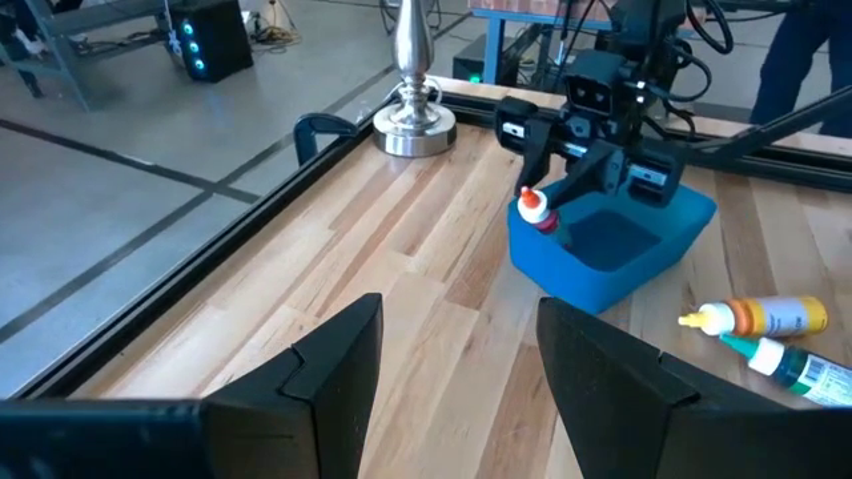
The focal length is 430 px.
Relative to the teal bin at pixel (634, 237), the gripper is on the left.
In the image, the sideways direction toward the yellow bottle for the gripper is right.
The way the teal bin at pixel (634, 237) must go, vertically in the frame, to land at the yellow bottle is down.
